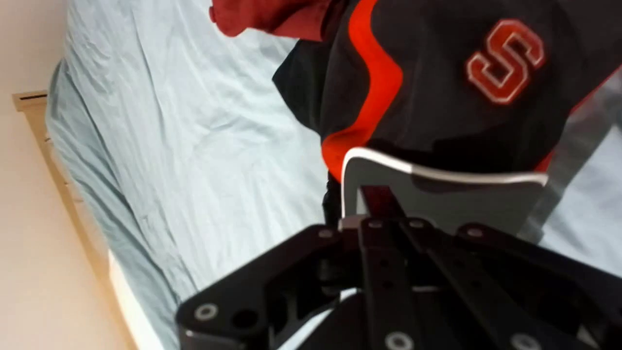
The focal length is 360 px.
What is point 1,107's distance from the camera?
5.420ft

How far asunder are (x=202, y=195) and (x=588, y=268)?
0.809 m

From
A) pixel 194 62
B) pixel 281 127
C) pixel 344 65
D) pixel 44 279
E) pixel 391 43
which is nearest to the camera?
pixel 391 43

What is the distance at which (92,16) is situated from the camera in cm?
103.5

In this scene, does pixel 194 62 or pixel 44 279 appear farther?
pixel 44 279

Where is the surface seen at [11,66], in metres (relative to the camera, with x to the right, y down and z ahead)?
(-1.467, -0.532, 1.735)

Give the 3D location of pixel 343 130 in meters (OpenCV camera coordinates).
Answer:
(0.023, -0.035, 0.276)

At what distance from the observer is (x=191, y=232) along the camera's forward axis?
3.235 feet

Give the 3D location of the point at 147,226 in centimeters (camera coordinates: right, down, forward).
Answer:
(-60.6, 18.7, 130.7)

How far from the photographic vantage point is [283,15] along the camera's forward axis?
11.84 inches

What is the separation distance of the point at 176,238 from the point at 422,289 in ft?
3.677

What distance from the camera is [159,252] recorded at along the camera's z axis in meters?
1.299

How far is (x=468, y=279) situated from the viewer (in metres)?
0.091

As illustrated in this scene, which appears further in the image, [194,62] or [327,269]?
[194,62]

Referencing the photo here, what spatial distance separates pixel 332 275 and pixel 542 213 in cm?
24.0

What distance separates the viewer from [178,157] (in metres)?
0.879

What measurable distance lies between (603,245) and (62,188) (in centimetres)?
184.8

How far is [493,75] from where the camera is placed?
175 millimetres

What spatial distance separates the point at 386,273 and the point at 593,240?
255 millimetres

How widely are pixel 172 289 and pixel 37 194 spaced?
818mm

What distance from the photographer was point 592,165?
0.250m

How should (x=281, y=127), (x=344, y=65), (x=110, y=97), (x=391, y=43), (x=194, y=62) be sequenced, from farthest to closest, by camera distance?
(x=110, y=97) > (x=194, y=62) > (x=281, y=127) > (x=344, y=65) > (x=391, y=43)
